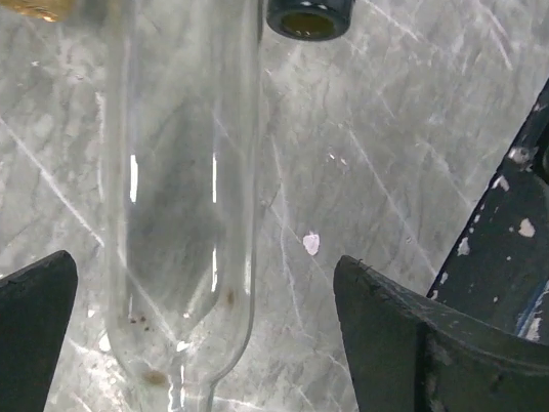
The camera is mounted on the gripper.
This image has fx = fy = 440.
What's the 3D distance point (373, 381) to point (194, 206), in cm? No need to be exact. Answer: 11
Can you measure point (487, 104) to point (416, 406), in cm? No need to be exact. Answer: 20
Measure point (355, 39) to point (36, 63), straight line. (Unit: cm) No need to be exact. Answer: 15
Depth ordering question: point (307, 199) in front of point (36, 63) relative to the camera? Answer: Nope
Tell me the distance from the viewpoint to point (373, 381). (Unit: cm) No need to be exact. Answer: 11
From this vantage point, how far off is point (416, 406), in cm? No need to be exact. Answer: 9
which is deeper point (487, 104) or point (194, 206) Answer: point (487, 104)
